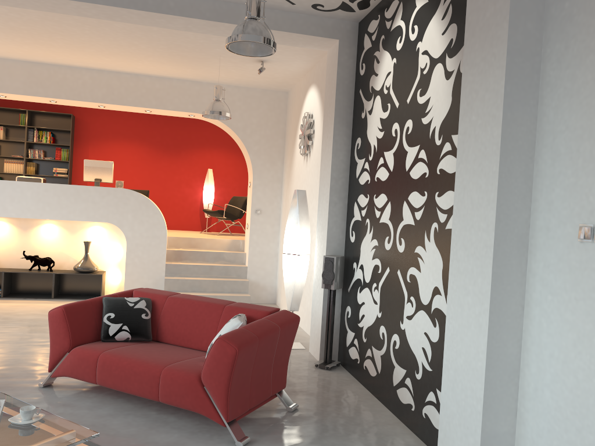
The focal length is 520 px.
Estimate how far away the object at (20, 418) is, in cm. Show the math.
Edge pixels: (9, 417), (42, 417)
True size ~ 18.0 cm
Size in pixels = 42 - 9 = 33 px
Distance = focal length * true size / size in pixels = 520 * 18.0 / 33 = 283.6 cm
